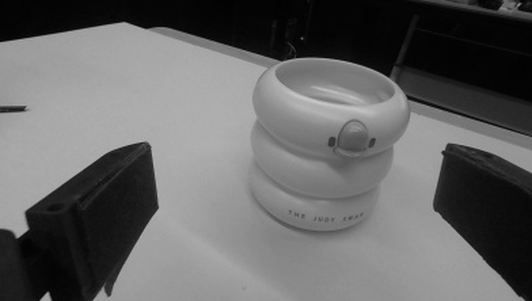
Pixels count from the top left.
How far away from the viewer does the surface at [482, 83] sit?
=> approx. 137.9 centimeters
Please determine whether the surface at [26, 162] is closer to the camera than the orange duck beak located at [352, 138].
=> no
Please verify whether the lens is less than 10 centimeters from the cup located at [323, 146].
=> no
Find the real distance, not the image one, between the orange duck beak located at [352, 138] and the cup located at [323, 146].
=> approx. 1.6 centimeters
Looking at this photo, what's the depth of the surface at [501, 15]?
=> approx. 85.3 centimeters
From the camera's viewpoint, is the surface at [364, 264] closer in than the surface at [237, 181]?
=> yes
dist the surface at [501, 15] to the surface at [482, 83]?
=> approx. 63.1 centimeters
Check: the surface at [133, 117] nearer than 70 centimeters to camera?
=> yes
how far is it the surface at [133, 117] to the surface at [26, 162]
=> approx. 10.4 centimeters
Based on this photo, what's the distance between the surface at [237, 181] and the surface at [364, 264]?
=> approx. 11.8 centimeters
